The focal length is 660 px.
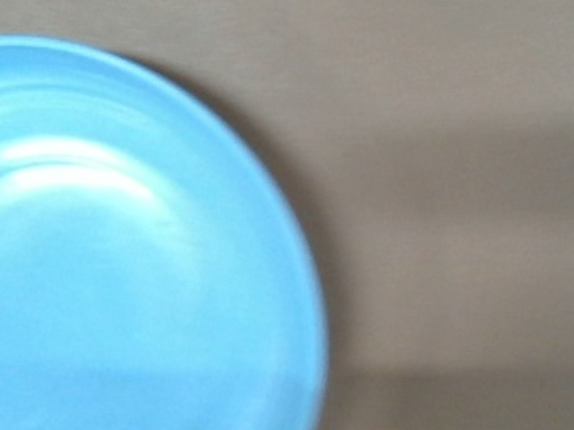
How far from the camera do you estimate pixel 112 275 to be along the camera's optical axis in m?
0.240

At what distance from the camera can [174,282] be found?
0.777 ft

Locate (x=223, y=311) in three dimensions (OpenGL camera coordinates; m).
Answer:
(-0.023, -0.035, -0.235)

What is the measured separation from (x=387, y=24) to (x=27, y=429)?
0.203 m

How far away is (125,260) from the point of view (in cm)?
23.8

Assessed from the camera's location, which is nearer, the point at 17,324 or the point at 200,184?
the point at 200,184

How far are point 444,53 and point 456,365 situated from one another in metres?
0.107

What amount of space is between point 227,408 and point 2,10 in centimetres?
16.2

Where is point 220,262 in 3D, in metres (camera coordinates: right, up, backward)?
(-0.024, -0.017, -0.232)

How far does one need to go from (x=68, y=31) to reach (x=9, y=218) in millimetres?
70

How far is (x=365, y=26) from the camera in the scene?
0.720 ft

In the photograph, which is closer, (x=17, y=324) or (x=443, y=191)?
(x=443, y=191)

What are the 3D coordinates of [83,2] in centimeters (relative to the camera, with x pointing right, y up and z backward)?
(-6.9, 7.2, -23.1)

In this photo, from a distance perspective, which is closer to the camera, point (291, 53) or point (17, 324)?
point (291, 53)

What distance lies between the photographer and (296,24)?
22.2 cm

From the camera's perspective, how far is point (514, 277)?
22.4 cm

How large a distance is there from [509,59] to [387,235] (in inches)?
2.70

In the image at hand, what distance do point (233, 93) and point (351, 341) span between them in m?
0.097

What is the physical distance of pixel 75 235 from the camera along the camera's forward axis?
240 millimetres

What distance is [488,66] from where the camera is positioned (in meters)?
0.216

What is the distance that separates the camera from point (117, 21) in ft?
0.757
